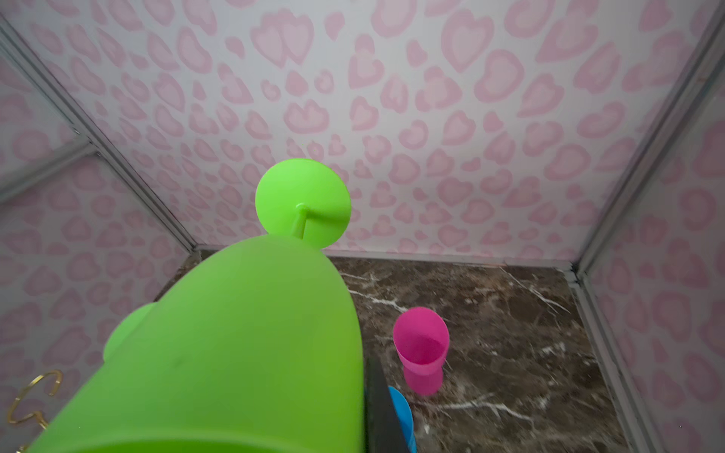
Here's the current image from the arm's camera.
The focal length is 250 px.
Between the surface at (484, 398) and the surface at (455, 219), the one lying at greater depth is the surface at (455, 219).
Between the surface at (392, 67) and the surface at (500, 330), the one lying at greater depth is the surface at (500, 330).
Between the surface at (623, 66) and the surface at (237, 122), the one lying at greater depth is the surface at (237, 122).
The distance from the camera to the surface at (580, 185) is 49.0 centimeters.
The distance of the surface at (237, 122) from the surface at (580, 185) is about 72.3 centimeters.
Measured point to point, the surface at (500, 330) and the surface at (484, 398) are 12.9 centimeters apart.
